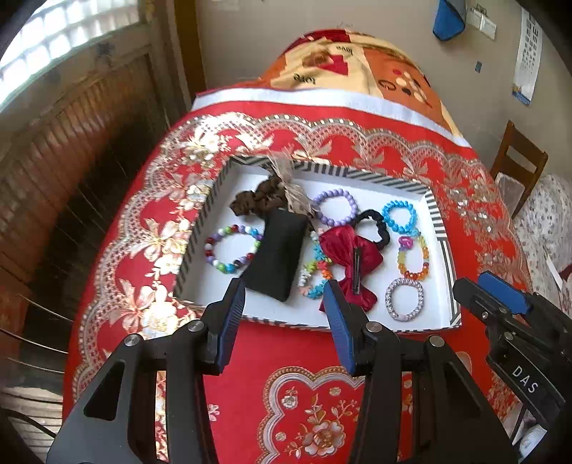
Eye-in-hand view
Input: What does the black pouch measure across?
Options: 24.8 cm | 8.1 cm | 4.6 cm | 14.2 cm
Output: 4.6 cm
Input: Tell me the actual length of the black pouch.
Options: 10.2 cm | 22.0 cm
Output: 10.2 cm
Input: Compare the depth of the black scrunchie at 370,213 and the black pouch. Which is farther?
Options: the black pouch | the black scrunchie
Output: the black scrunchie
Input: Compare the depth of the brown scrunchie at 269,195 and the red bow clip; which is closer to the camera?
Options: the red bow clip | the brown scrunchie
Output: the red bow clip
